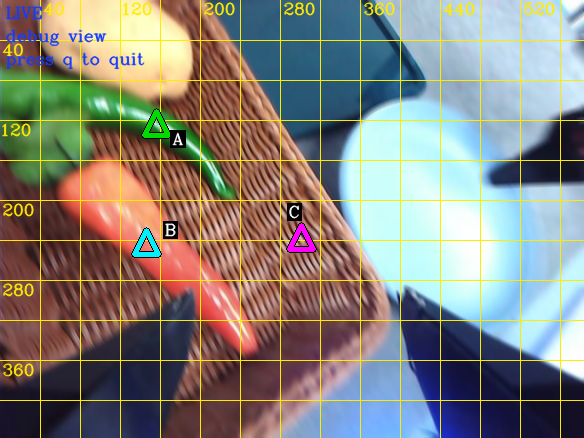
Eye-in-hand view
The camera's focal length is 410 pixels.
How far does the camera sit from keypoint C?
~27.8 centimetres.
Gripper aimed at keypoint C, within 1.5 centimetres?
No.
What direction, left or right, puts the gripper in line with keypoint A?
Left.
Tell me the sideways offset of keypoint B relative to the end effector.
Left: 8.5 centimetres.
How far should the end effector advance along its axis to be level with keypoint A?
~15.8 centimetres.
